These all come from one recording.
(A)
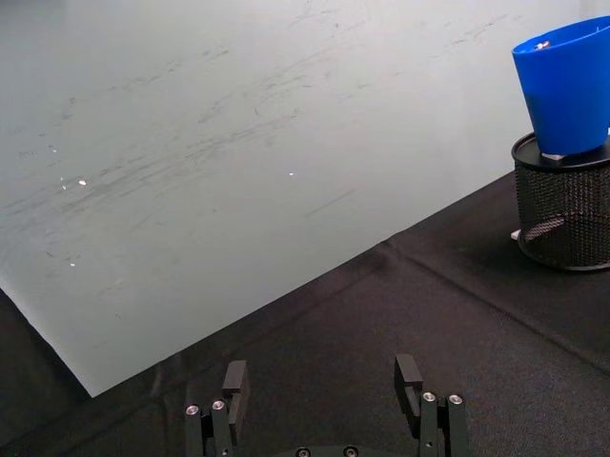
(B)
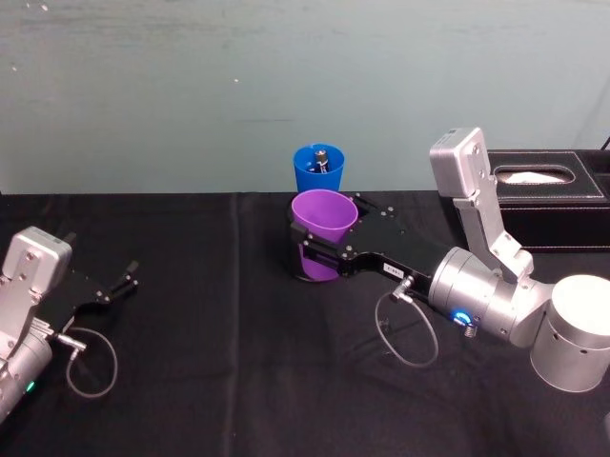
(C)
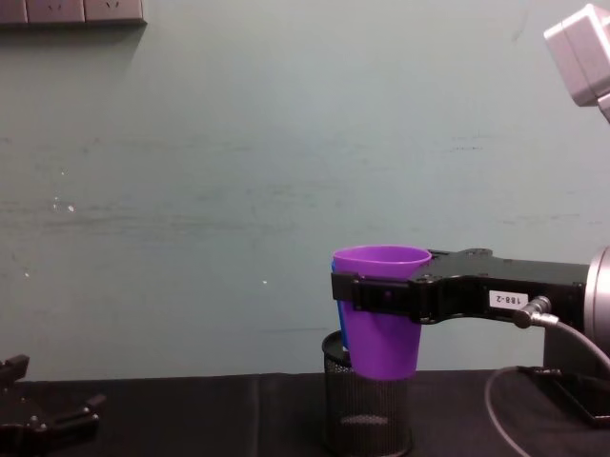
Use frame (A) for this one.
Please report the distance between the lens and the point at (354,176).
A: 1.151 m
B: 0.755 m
B
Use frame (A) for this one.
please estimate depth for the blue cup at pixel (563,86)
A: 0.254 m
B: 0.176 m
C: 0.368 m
A
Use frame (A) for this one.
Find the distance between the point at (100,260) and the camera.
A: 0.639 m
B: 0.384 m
A
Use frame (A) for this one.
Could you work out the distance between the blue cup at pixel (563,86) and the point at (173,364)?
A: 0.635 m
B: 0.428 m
B
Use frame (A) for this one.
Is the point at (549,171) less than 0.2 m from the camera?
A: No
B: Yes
A
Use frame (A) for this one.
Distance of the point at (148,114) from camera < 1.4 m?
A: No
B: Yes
B
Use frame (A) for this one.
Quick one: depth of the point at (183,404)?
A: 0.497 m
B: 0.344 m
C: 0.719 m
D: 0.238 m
B
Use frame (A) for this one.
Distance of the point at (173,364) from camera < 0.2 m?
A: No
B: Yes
A
